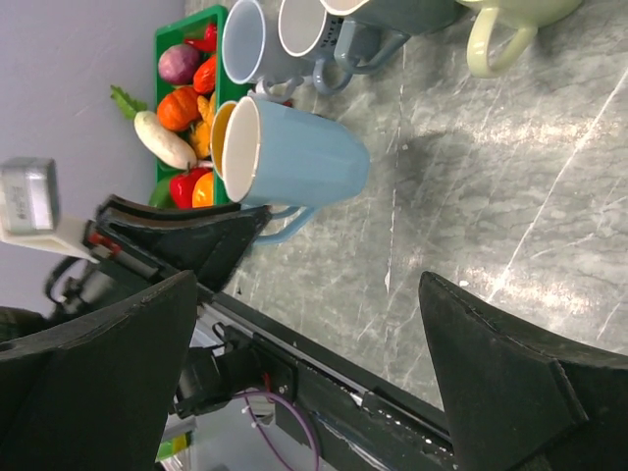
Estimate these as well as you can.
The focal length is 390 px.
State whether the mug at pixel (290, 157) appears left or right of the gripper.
left
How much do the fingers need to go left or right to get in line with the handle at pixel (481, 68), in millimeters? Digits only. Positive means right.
108
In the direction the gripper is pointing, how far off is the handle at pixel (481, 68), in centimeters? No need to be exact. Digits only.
16
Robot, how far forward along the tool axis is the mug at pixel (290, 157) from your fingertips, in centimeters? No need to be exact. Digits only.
14
